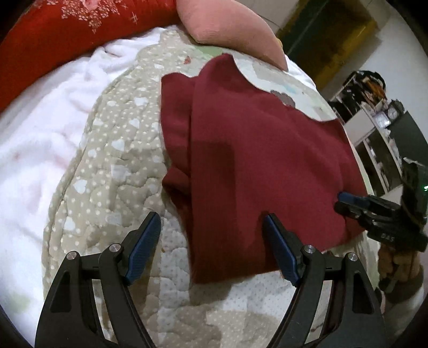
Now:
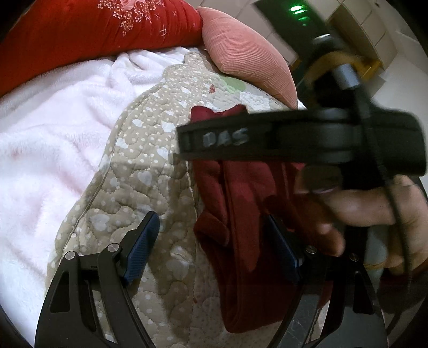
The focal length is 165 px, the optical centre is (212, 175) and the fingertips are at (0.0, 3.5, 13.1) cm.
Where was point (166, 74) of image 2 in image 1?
[139, 56]
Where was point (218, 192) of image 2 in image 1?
[181, 147]
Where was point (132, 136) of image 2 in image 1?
[106, 115]
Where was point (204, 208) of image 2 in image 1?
[172, 164]
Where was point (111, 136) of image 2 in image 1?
[88, 118]
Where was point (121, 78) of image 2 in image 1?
[96, 70]
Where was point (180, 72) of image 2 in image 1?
[153, 51]
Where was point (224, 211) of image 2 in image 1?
[186, 164]
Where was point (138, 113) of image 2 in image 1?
[112, 95]
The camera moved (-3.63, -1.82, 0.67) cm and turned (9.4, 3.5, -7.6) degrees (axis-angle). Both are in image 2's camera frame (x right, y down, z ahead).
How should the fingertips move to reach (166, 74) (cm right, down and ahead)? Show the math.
In image 1: (139, 56)
Lens distortion: too large to triangulate
Depth ≈ 21.8 cm
Right of the camera ≈ -7.2 cm
Down from the camera ≈ -15.9 cm
From the fingertips = (right, down, depth) - fingertips = (-7.2, -15.9, 21.8) - (0.0, 3.5, 13.1) = (-7.2, -19.4, 8.7) cm
If I closed now, would that point be between the fingertips? no
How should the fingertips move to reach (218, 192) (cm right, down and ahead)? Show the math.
In image 1: (181, 147)
Lens distortion: small
With the camera's turn undone = (181, 147) rotated by (-9.4, -3.5, 7.6) degrees = (173, 170)
Parallax in x = 173 - 218 = -45 px
Pixels from centre = 173 - 212 = -39 px
Depth = (focal length × move right - pixels from centre × move ahead) / parallax = (165 × (-3.63) - (-39) × 0.67) / (-45) = (-598.95 - (-26.13)) / (-45) = -572.82 / (-45) = 12.7 cm
Right of the camera = (x - centre x) × depth / focal length = (218 - 212) × 12.7 / 165 = 0.5 cm
Down from the camera = (y - centre y) × depth / focal length = (192 - 175) × 12.7 / 165 = 1.3 cm
From the fingertips = (right, down, depth) - fingertips = (0.5, 1.3, 12.7) - (0.0, 3.5, 13.1) = (0.5, -2.2, -0.4) cm
If I closed now, would that point be between the fingertips? no
